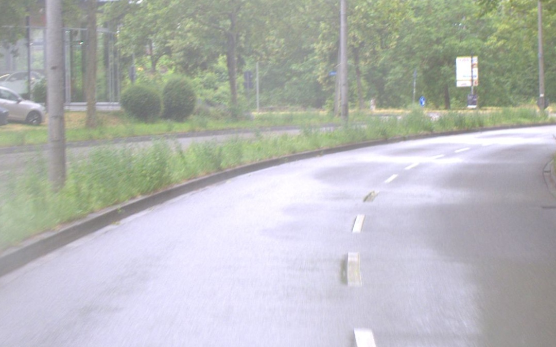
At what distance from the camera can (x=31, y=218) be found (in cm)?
1808

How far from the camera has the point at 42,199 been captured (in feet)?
62.1

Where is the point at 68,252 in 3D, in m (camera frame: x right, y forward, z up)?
(-2.03, 17.08, -0.76)

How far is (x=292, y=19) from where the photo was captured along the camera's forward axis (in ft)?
253

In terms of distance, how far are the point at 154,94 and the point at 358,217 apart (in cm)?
5456

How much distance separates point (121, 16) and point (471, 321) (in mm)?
61801

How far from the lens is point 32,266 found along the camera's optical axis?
51.4ft

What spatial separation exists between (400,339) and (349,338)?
325 mm

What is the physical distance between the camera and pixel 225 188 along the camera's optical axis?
2864cm

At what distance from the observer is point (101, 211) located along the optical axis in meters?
20.3

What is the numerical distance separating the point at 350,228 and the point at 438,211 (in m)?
3.48

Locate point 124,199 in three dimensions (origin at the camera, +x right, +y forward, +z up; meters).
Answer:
(-1.96, 22.48, -0.33)

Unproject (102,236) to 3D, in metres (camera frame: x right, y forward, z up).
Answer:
(-1.92, 19.34, -0.69)

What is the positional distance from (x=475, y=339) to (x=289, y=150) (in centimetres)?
2837

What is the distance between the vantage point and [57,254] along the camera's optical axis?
668 inches

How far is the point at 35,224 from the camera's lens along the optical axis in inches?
690

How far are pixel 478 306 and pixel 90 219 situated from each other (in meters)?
7.29

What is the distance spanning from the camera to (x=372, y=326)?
12.1 meters
